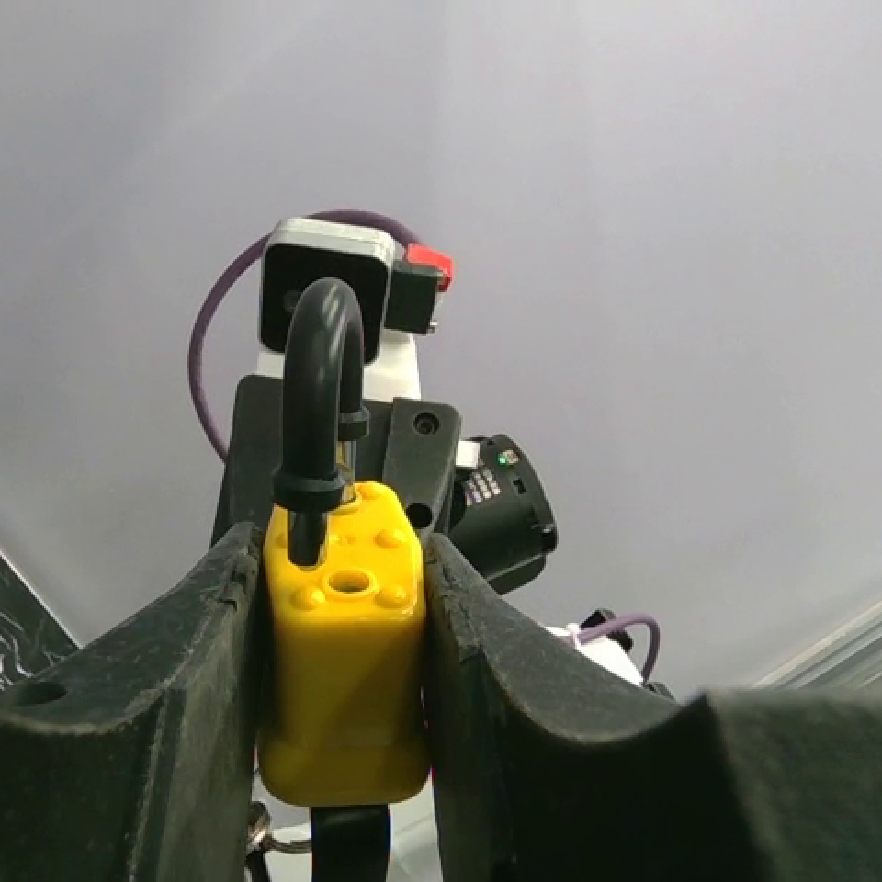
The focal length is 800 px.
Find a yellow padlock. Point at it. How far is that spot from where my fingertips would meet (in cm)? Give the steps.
Where the fingertips would meet: pixel (342, 543), depth ≈ 14.9 cm
Yellow padlock: pixel (344, 752), depth ≈ 12.1 cm
Forward = object depth − fingertip depth = 12.1 − 14.9 = -2.8 cm
Right of the fingertips ≈ 0.1 cm
Down from the fingertips ≈ 2.9 cm
Straight-line distance = √(forward² + right² + down²) = √((-2.8)² + 0.1² + 2.9²) = 4.0 cm
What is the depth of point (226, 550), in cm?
12.6
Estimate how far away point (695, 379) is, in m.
0.726
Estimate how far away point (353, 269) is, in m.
0.256
